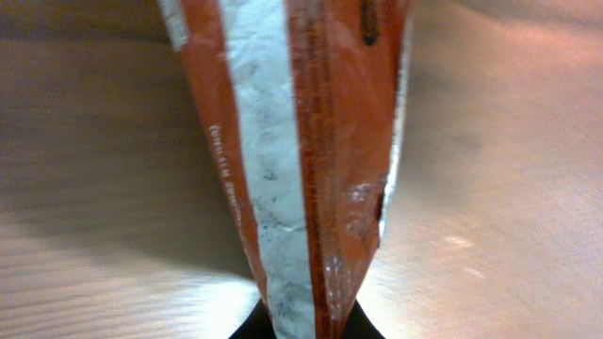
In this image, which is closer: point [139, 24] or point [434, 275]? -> Point [139, 24].
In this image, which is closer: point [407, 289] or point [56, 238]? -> Point [56, 238].
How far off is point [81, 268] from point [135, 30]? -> About 65 millimeters.
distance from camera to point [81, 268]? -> About 83 millimeters.
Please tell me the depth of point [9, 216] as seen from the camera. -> About 74 millimeters.
